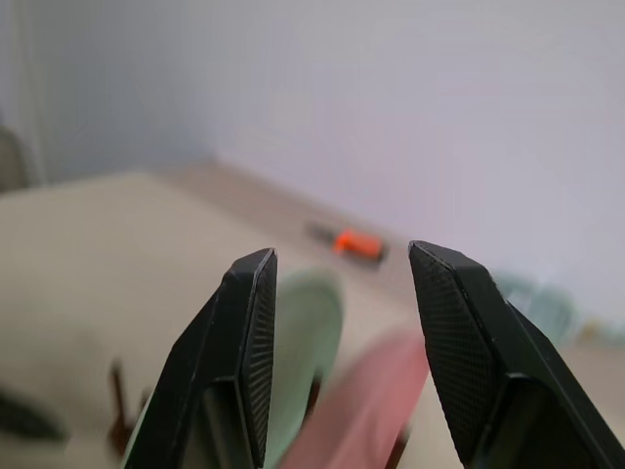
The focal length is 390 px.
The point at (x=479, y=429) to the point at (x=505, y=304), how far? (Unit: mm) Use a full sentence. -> Between the point at (x=479, y=429) and the point at (x=505, y=304), the distance is 22 mm.
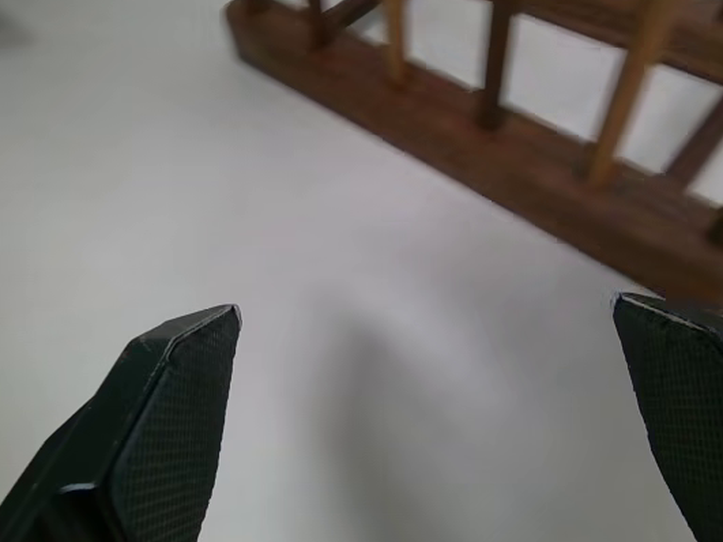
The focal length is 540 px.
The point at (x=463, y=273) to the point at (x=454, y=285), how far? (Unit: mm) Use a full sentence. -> Between the point at (x=463, y=273) and the point at (x=454, y=285), the distance is 5 mm.
